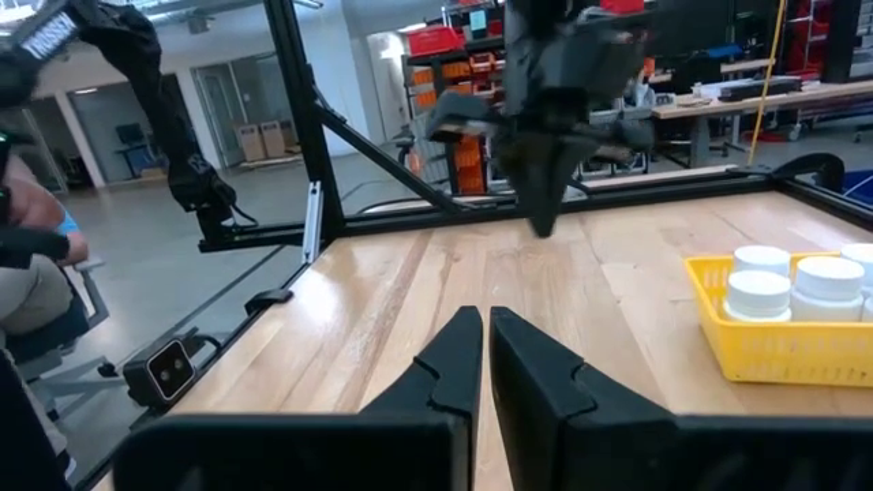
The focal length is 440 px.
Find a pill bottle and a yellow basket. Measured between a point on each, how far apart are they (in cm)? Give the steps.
Pill bottle: pixel (759, 288), depth: about 30.3 cm
Yellow basket: pixel (816, 353), depth: about 29.3 cm
Difference in the image plane: about 5.3 cm
Depth difference = 30.3 - 29.3 = 1.0 cm
Distance = sqrt(difference in the image plane^2 + depth difference^2) = sqrt(5.3^2 + 1.0^2) = 5.4 cm
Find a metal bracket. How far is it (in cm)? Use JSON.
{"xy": [317, 199], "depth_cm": 75.9}
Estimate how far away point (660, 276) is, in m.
0.485
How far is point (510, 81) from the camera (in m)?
0.352
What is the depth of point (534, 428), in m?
0.070
